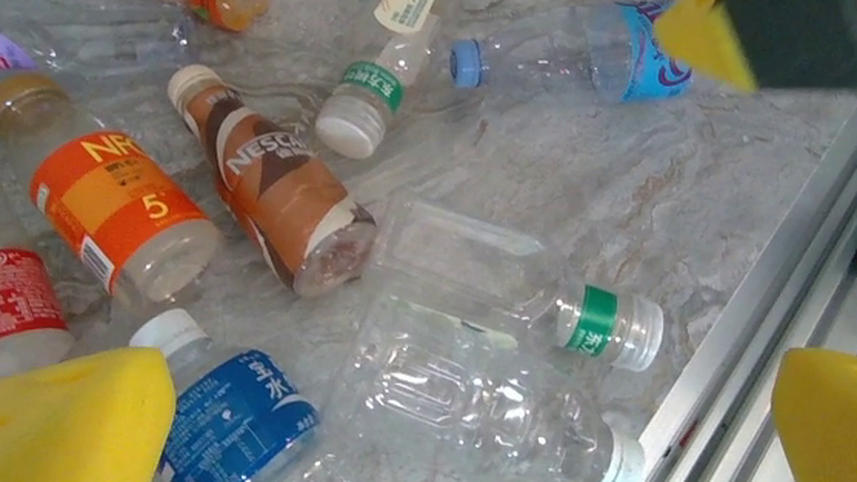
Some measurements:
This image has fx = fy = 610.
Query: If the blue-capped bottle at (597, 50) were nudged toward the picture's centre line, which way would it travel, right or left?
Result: left
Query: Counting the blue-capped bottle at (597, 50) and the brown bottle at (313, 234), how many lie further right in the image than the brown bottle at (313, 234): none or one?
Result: one
